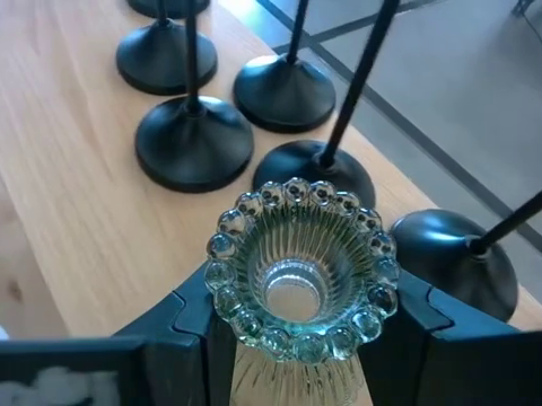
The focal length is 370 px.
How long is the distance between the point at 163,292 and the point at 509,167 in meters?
1.853

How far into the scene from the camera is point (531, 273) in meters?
1.356

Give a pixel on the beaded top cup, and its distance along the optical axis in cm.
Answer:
[241,310], 7.9 cm

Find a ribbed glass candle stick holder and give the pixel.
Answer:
(300, 271)

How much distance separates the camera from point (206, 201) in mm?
199

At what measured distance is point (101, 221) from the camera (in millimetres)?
184

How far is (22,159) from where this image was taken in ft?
0.647

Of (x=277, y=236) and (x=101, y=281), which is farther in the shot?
(x=101, y=281)

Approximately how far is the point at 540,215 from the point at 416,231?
167.0 centimetres

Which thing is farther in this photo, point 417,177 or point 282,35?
point 282,35

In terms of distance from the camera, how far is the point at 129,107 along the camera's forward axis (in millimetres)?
227

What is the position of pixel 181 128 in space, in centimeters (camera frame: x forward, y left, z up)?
(19.8, 4.9, 4.1)

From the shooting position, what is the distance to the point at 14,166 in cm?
19.5

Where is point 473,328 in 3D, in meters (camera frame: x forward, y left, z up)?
(0.062, -0.034, -0.021)

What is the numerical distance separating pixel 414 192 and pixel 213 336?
184mm

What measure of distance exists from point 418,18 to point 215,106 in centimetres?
247.7

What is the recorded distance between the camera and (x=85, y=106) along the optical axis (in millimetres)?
223

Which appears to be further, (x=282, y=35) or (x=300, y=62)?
(x=282, y=35)

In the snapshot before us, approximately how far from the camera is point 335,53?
1.958 metres
